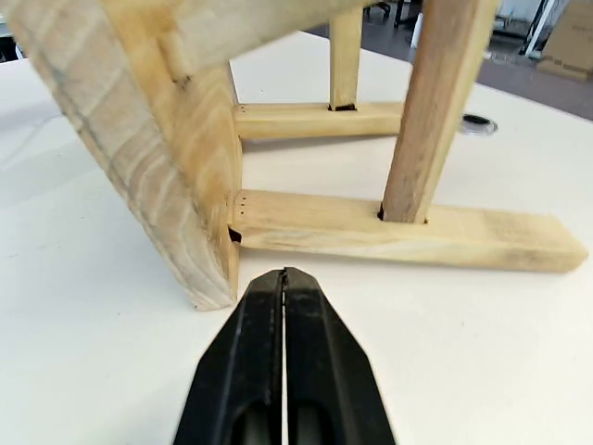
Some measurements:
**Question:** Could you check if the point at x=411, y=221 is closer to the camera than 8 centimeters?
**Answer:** no

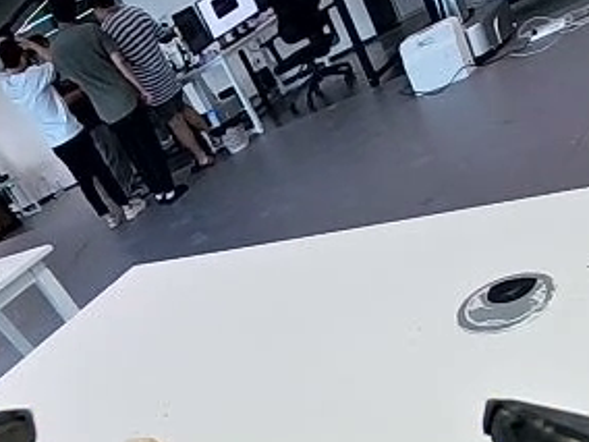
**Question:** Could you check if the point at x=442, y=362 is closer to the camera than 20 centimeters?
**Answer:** no

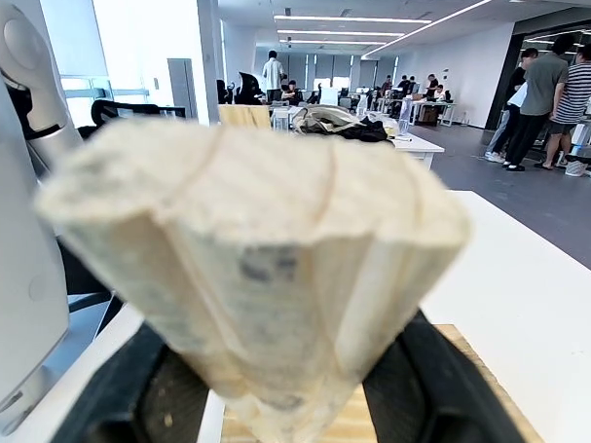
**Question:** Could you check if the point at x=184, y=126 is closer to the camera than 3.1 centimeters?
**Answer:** no

